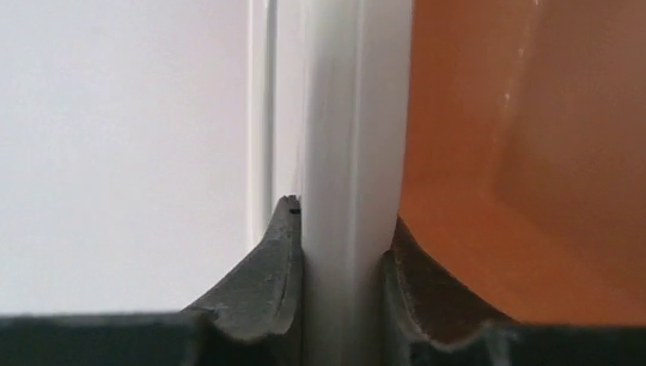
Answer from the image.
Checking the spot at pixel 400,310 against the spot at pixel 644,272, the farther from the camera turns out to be the spot at pixel 644,272.
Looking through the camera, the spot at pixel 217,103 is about 43.3 cm away.
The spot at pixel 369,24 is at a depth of 9.0 cm.
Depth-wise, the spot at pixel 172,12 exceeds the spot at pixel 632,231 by 14.0 cm.
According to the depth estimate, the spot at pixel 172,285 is 53.5 cm from the camera.
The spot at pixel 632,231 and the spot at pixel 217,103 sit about 31.8 cm from each other.
